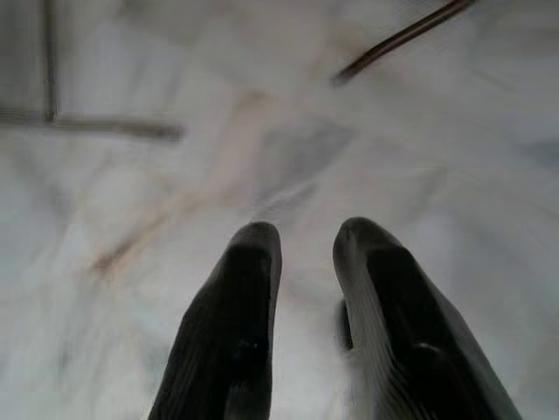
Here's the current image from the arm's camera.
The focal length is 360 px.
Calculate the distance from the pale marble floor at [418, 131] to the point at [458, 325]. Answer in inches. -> 31.3 in
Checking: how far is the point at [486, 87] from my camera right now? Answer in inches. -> 31.6 in
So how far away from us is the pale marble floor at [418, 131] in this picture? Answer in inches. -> 30.9 in
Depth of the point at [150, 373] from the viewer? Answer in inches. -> 28.4 in
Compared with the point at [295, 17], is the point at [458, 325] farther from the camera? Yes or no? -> no
